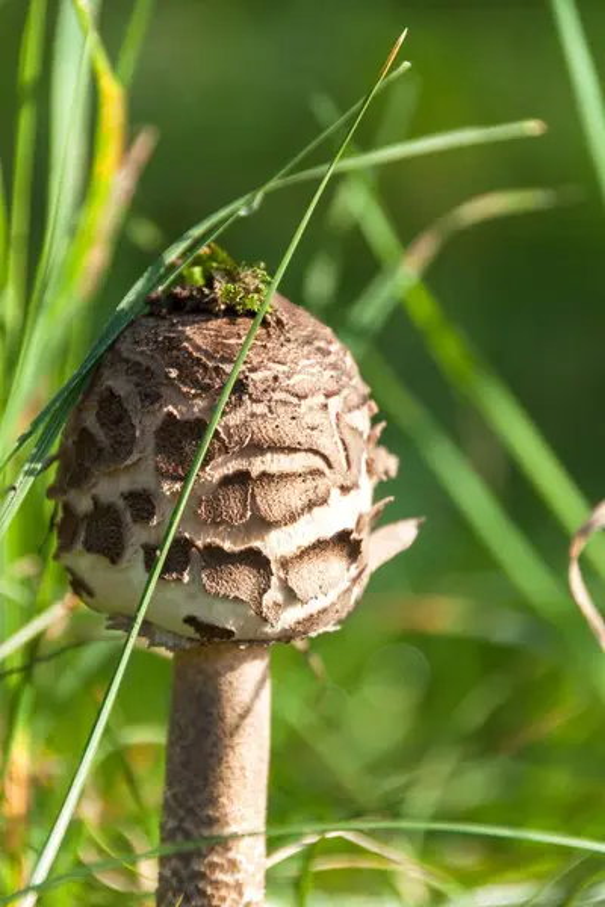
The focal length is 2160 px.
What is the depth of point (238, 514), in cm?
33.3
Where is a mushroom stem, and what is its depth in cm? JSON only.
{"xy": [218, 776], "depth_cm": 36.4}
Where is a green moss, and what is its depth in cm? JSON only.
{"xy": [227, 280], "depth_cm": 35.4}
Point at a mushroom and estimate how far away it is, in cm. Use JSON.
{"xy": [227, 537], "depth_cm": 33.3}
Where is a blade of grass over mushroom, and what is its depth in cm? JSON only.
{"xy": [174, 519], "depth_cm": 32.2}
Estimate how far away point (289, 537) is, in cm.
33.5
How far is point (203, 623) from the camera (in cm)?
33.5
